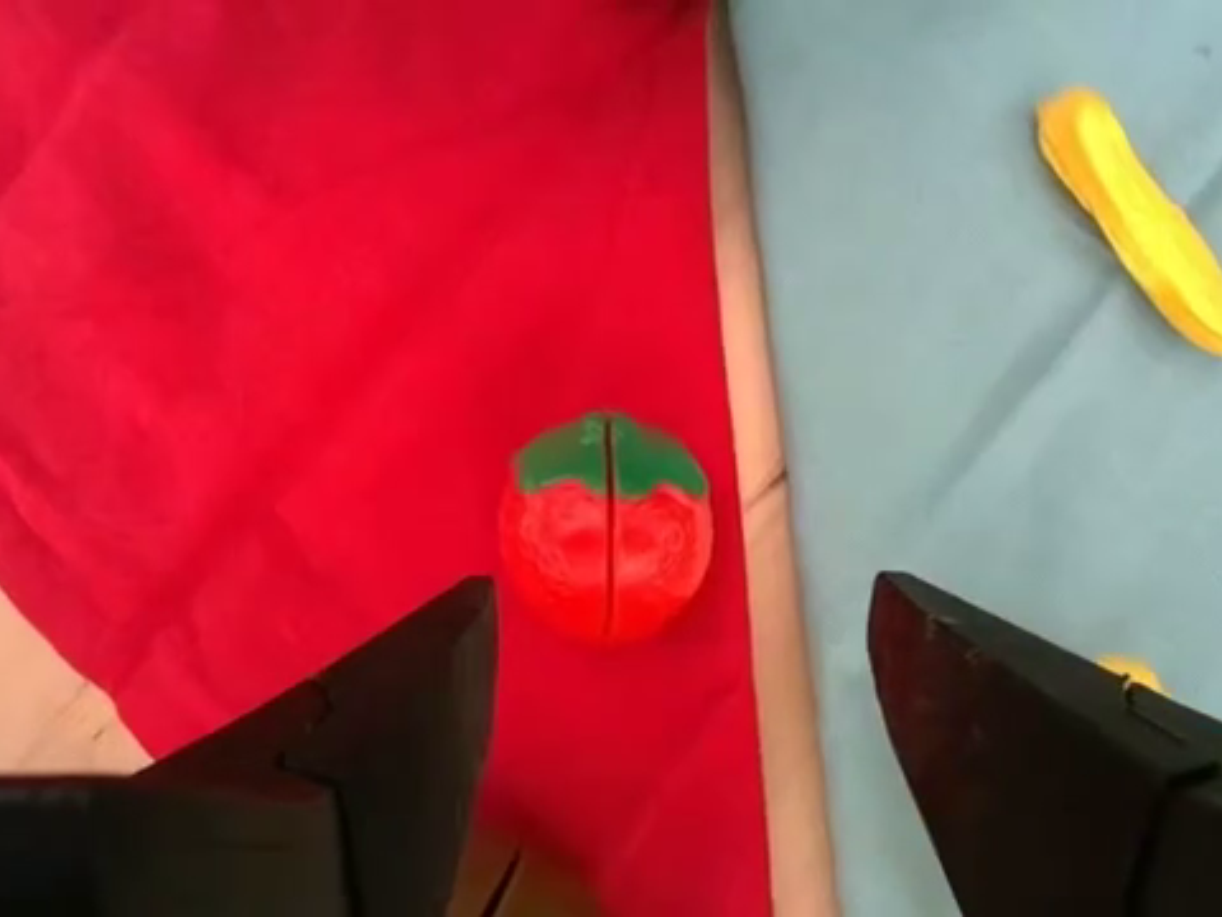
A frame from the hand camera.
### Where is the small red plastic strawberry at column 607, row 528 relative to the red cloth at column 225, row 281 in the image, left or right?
right

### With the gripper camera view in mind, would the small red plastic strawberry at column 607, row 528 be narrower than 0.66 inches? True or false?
false

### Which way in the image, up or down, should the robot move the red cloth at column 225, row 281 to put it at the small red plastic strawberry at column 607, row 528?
down

